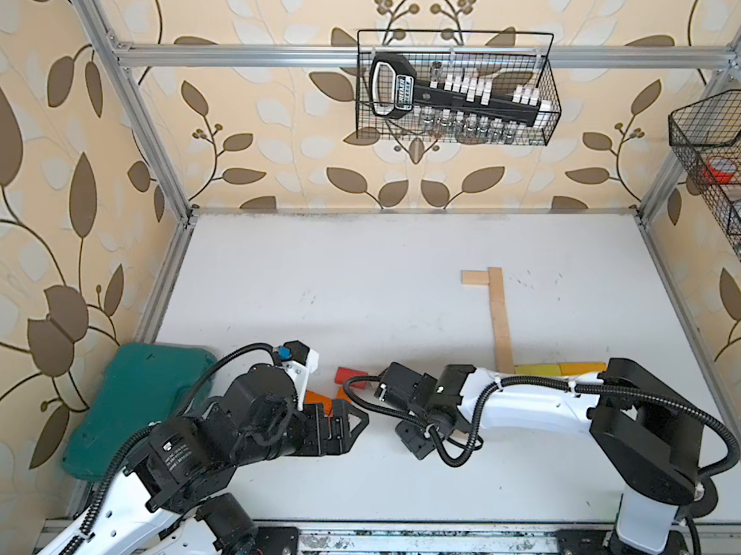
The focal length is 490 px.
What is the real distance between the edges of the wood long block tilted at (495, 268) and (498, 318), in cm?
12.0
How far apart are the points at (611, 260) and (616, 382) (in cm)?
69.1
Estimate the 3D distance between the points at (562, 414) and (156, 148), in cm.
100.7
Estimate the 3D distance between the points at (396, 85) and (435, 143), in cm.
26.4
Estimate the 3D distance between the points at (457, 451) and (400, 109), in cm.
62.9
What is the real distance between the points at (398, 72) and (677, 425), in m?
0.67
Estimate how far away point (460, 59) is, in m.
0.92
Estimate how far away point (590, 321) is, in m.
1.03
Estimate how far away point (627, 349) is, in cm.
98.4
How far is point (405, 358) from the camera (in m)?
0.98
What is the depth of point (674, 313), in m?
1.04
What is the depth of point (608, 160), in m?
1.14
